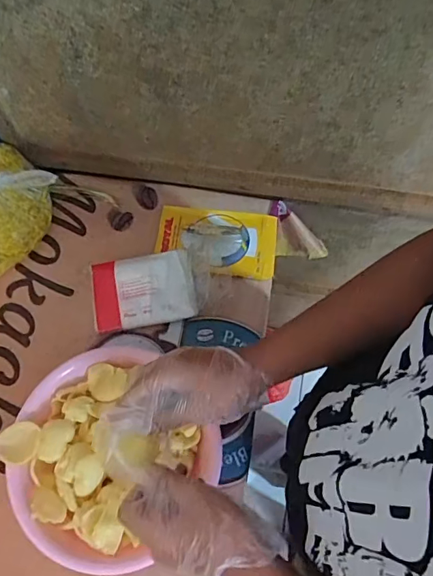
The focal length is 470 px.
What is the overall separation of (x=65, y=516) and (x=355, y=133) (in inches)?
26.31

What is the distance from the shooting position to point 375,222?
90.0 cm

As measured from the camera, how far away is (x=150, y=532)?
1.429ft

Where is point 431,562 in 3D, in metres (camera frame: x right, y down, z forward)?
(0.110, 0.141, 0.247)

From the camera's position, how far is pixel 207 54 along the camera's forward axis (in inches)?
24.55

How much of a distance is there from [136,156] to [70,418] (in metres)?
0.466

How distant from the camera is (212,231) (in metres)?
0.794

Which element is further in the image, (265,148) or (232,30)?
(265,148)

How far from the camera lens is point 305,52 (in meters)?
0.594

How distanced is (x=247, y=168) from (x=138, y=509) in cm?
57.0

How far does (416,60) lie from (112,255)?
54.3 cm

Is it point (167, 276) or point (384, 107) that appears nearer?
point (384, 107)

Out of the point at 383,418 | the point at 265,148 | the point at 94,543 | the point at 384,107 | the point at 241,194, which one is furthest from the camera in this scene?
the point at 241,194

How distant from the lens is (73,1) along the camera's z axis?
1.916 ft

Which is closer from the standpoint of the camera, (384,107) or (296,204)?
(384,107)

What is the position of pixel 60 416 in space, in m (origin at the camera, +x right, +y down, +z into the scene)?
(-0.220, 0.179, 0.657)

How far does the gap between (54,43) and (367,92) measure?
440mm

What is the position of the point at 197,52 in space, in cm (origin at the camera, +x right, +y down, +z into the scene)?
(-2.7, -31.9, 62.4)

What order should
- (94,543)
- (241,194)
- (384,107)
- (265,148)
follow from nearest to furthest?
(94,543), (384,107), (265,148), (241,194)

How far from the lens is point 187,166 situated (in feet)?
2.745

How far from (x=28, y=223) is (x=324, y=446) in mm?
629

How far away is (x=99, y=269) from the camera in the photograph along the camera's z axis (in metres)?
0.797

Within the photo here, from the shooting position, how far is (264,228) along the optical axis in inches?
32.98
